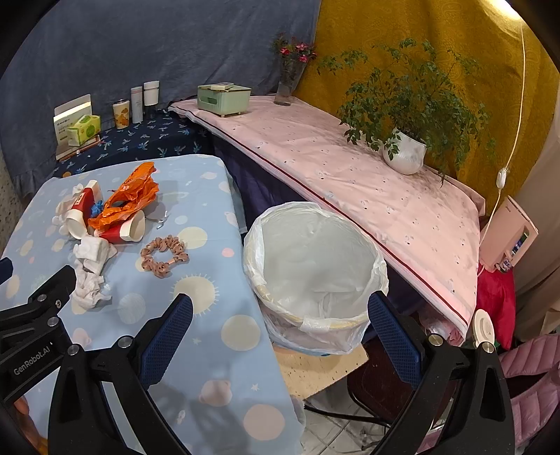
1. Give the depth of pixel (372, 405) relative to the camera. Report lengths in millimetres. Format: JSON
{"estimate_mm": 412}
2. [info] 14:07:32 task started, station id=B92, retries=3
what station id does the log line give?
station B92
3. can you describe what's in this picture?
a black gripper reaches over a spotted light blue tablecloth with paper cups, crumpled wrappers and a brown beaded loop on it, next to a lined white bin, a pink-covered table and a leafy plant in a white pot.
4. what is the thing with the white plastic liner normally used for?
holding rubbish
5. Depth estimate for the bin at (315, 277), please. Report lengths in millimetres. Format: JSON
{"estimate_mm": 532}
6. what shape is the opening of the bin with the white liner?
it's roughly round.
